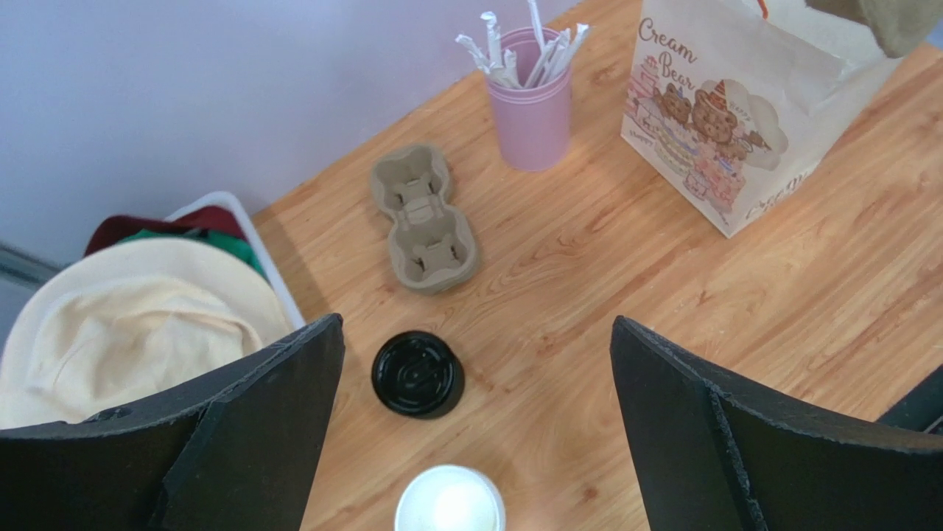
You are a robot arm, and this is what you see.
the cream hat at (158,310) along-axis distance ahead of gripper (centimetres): 18
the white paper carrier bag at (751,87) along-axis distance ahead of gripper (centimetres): 32
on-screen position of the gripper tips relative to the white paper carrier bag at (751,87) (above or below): below
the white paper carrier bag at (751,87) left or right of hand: right
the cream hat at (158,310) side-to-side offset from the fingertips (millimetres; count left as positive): +315
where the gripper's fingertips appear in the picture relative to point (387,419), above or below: above
